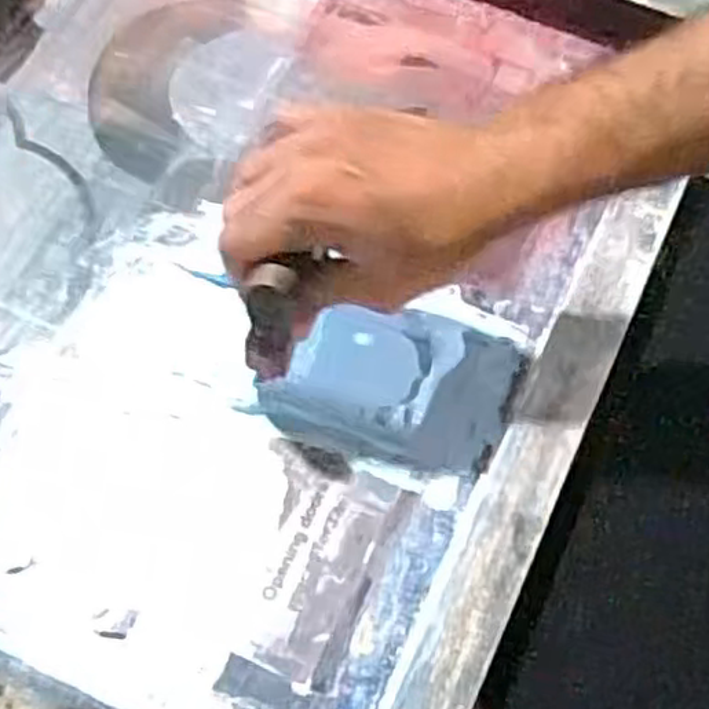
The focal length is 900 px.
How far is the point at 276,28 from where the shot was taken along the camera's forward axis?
0.623 metres

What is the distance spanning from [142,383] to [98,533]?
0.089 metres

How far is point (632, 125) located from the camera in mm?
372

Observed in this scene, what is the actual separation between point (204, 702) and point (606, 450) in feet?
1.014

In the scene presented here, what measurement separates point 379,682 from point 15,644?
183 millimetres

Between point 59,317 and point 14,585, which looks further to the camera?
point 59,317

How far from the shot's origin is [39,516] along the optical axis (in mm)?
452

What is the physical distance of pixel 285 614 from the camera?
43.6 cm

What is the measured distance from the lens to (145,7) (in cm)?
61.8

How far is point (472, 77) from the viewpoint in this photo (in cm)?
61.1

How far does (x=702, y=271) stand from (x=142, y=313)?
345 mm

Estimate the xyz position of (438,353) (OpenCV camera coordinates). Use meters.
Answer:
(0.046, 0.002, 0.509)

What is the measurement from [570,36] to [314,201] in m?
0.307

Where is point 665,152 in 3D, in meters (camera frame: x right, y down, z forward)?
(0.119, -0.075, 0.374)

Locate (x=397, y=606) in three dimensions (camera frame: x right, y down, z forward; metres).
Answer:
(0.021, 0.129, 0.441)

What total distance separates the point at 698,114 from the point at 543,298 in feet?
0.592

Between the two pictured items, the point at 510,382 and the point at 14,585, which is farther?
the point at 510,382

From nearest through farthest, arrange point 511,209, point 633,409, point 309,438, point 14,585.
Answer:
point 511,209 → point 14,585 → point 309,438 → point 633,409

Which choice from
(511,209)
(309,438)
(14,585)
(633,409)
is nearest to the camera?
(511,209)

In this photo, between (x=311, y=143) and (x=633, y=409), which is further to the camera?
(x=633, y=409)

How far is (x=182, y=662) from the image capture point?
0.420 m

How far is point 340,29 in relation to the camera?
625 mm

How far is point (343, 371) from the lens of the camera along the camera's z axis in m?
0.504
